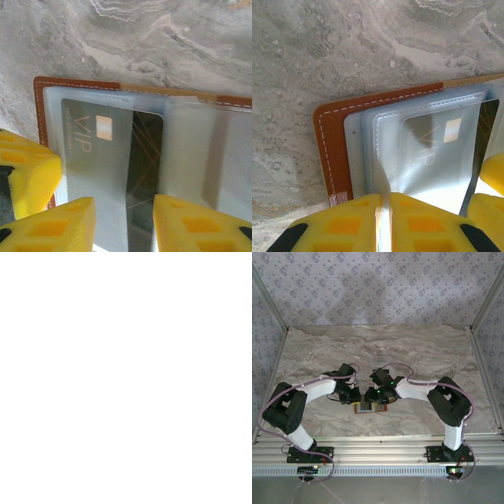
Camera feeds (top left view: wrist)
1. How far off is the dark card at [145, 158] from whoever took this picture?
9.3 cm
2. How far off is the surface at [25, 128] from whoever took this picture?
15.4 cm
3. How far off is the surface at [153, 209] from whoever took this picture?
9.9 cm
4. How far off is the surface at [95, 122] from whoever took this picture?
10.2 cm
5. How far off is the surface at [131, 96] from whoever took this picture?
9.0 cm
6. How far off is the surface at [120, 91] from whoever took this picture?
9.8 cm
